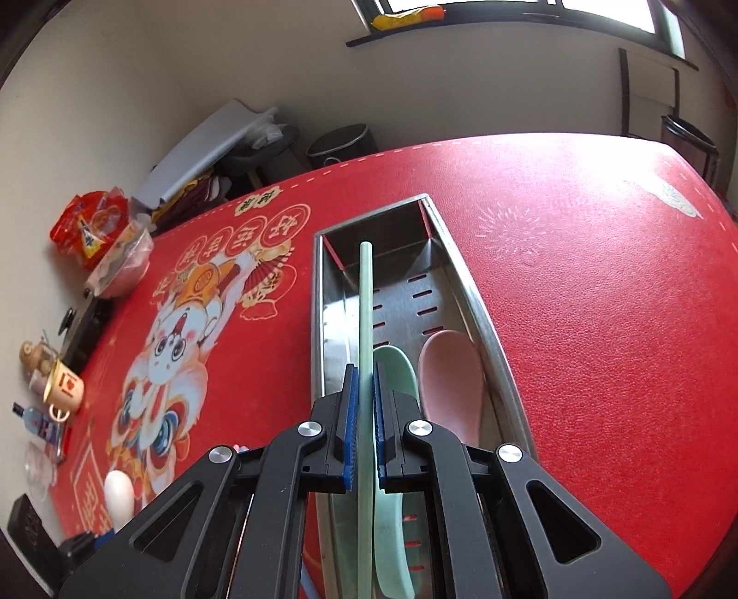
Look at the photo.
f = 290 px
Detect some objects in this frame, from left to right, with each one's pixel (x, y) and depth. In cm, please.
- black trash can: [345, 143]; 84.6 cm
- metal cutlery tray: [424, 286]; 20.7 cm
- pink spoon: [451, 378]; 14.1 cm

